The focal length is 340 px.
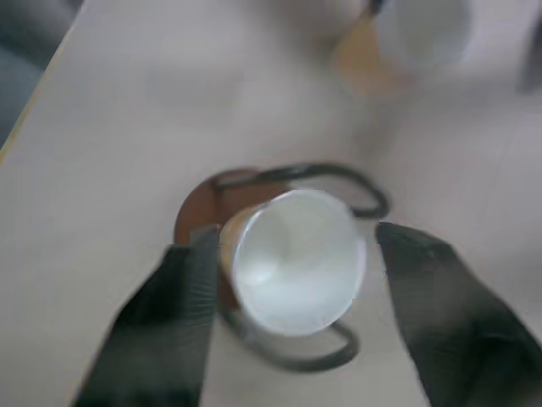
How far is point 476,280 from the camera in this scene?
0.069m

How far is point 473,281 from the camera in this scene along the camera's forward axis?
0.069 m

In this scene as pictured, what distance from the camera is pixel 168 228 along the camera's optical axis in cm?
24.0

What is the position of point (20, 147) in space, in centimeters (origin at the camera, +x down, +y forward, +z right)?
(-3.6, 21.2, -15.9)

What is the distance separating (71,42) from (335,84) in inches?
8.04

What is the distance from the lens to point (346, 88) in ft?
0.971

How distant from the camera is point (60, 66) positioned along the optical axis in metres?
0.220

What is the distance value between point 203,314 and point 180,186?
174 mm

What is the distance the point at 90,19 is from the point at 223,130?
0.116 metres

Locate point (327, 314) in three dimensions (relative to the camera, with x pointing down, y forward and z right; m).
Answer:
(0.058, 0.176, 0.032)

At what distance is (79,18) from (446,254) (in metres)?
0.262

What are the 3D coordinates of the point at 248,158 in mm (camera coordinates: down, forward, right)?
(-35, 262, -14)

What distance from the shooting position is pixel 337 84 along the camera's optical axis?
0.959 ft

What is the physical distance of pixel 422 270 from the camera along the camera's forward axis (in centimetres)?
7.7

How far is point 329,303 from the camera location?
181mm

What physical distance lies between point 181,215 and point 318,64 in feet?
0.565

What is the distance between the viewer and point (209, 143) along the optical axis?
252 mm
